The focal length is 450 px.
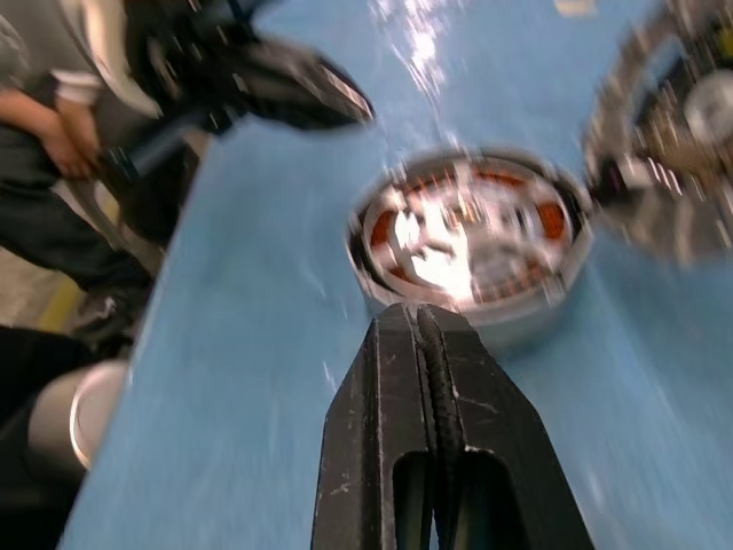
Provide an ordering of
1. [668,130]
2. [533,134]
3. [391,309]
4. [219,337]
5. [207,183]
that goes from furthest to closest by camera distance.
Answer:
[207,183] → [533,134] → [219,337] → [668,130] → [391,309]

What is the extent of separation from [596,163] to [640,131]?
0.67 inches

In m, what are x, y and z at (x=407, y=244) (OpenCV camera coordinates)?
(0.018, -0.012, 0.175)

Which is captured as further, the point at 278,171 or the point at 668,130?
the point at 278,171

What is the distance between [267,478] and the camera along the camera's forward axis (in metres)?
0.159

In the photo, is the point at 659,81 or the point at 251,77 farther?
the point at 251,77

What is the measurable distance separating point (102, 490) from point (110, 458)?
0.012m

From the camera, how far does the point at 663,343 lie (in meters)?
0.156

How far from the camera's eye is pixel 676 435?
138mm

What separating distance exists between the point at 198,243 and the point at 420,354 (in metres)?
0.203

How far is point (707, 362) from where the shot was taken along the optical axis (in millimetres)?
149

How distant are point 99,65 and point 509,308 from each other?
0.186m

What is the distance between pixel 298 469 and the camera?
158 mm

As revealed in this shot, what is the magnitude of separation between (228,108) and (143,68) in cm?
3.7

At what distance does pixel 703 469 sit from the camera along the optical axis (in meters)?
0.132

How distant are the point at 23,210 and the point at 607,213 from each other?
42.93 inches

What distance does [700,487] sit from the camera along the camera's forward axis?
12.9cm

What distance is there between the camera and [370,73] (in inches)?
12.52

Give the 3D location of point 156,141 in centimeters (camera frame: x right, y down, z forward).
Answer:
(-8.5, -5.6, 18.5)

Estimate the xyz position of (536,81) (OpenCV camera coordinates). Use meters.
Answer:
(0.104, -0.116, 0.267)

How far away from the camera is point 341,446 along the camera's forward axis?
2.39 inches

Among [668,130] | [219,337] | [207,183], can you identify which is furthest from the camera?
[207,183]

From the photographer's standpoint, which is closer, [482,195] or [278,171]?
[482,195]
